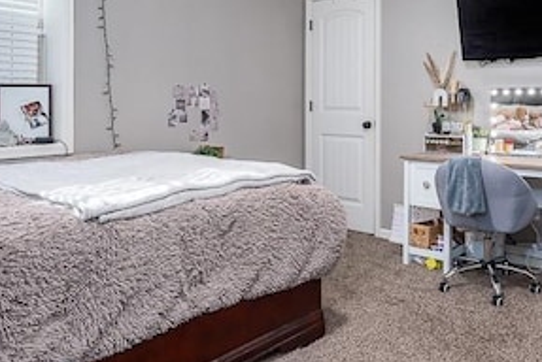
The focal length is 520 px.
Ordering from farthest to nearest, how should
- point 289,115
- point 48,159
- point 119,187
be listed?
point 289,115, point 48,159, point 119,187

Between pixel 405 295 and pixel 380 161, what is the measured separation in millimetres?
1420

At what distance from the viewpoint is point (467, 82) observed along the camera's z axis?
351 cm

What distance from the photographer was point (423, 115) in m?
3.80

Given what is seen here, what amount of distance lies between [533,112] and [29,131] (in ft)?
10.1

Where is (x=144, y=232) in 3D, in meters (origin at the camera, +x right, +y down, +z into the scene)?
(-0.40, 0.15, 1.88)

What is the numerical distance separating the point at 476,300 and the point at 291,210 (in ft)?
4.22

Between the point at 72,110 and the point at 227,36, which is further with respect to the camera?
the point at 227,36

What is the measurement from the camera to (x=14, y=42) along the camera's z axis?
10.5 feet

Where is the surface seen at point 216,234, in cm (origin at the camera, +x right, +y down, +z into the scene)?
(-18, 18, 205)

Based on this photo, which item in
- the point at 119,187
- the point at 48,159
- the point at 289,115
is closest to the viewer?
the point at 119,187

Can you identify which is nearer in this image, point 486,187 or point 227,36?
point 486,187

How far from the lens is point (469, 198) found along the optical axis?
8.89 ft

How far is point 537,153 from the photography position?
3.14 metres

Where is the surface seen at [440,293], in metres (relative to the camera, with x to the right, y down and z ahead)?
(0.98, 0.62, 2.96)

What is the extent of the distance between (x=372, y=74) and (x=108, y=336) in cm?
293

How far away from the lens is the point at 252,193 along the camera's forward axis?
2197 millimetres

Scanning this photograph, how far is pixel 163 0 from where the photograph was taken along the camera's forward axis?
11.8 feet

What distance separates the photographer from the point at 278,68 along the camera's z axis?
4.42m

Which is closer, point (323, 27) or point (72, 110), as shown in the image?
point (72, 110)

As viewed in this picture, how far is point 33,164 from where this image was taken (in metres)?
2.85

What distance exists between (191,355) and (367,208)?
2.49m

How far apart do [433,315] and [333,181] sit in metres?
2.02
